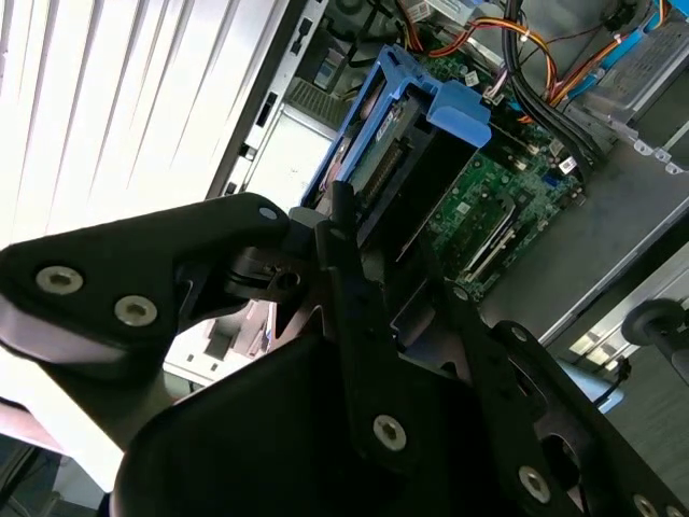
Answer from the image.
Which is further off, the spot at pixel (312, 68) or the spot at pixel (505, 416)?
The spot at pixel (312, 68).
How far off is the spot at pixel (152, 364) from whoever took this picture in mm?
69mm.
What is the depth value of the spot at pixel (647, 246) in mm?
352mm.
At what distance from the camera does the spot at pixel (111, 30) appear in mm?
433mm.
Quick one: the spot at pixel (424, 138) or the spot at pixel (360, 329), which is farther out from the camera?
The spot at pixel (424, 138).
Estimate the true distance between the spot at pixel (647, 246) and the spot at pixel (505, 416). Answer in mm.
354mm.
